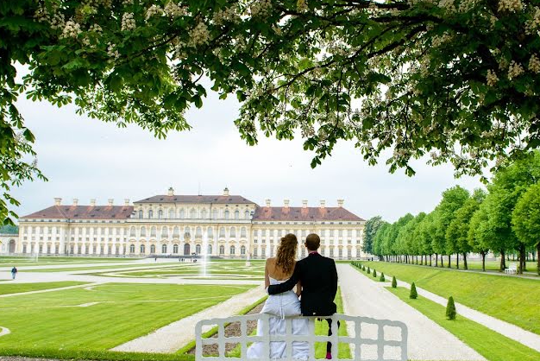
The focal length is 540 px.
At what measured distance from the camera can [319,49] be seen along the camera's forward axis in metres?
8.22

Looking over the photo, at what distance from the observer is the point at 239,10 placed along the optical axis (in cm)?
535

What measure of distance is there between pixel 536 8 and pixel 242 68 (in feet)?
11.3

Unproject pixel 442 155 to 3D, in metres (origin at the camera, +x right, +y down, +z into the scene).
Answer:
(3.16, -0.47, 9.66)

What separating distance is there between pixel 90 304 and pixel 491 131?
17131 mm

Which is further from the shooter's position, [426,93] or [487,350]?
[487,350]

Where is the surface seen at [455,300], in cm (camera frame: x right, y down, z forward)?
(991, 636, 2768)

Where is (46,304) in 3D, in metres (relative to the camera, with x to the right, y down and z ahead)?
(-8.37, 4.67, 20.60)

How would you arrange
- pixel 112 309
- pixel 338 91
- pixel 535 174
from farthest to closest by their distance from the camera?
pixel 535 174 → pixel 112 309 → pixel 338 91

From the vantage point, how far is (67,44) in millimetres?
4682

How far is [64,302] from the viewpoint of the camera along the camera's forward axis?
21.4 m

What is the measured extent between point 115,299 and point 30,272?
23609mm

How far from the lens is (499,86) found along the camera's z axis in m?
5.48

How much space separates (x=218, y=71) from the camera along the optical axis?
4.82m

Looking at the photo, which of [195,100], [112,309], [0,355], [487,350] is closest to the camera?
[195,100]

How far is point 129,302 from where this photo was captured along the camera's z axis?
2174 centimetres

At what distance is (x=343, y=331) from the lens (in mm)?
15711

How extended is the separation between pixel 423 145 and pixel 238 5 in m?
4.31

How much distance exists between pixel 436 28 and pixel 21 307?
18.5 meters

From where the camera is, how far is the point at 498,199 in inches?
1430

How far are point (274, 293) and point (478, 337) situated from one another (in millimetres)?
12048

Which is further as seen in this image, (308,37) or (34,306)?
(34,306)

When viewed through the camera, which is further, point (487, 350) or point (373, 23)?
point (487, 350)
